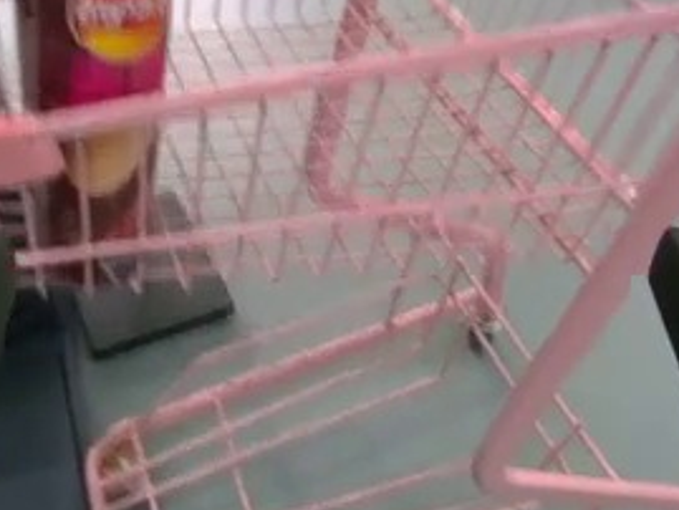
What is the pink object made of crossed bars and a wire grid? It is a shopping cart.
Which is further into the scene, point (x=495, y=347) or point (x=251, y=453)? Point (x=495, y=347).
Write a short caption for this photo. Close-up of a pink wire cart
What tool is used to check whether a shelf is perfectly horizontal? A spirit level
What's the distance from my viewpoint to the dark red can at pixel (x=92, y=6)? Roughly is fine. About 33 cm.
So how far away from us is point (x=662, y=385) in this picture? Roughly is fine. About 113 cm.
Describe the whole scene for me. A pink wire shopping cart fills most of the view, standing on a plain grey-green surface. At the upper left is a tall dark red and magenta container with a yellow and orange design, seen partly through the bars. Dark objects show at the left and right edges, and the picture is a little blurry.
